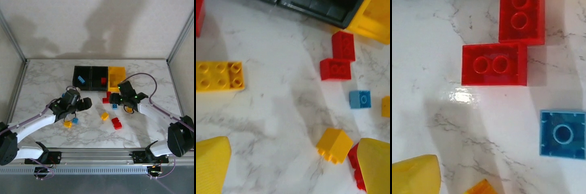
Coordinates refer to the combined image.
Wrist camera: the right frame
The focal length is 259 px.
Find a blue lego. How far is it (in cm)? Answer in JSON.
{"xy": [562, 134], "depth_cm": 17.7}
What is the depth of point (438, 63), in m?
0.236
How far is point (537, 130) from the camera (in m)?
0.201
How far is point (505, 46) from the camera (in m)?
0.193
